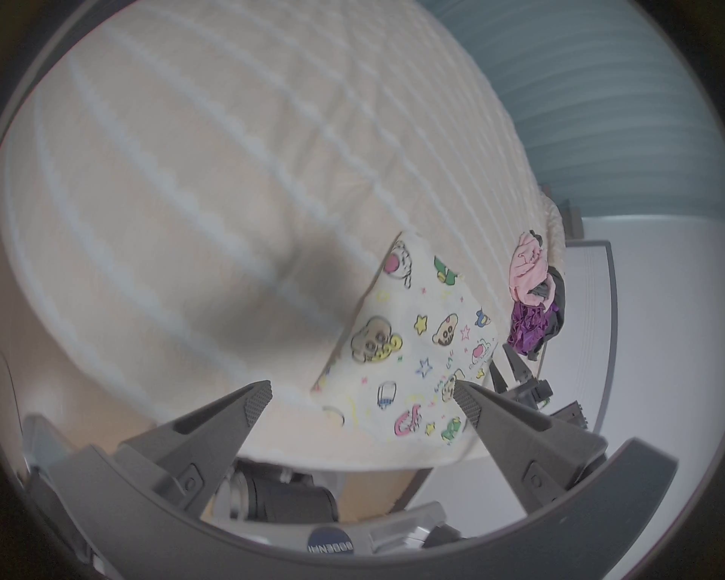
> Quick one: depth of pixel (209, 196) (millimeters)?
125 millimeters
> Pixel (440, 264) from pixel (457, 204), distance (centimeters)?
16.3 centimeters
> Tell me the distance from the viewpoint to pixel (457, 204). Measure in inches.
12.0 inches
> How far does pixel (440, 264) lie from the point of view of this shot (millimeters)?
221 millimeters
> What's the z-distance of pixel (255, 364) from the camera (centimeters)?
14.9 centimeters
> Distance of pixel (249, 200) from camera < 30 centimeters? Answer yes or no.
Yes
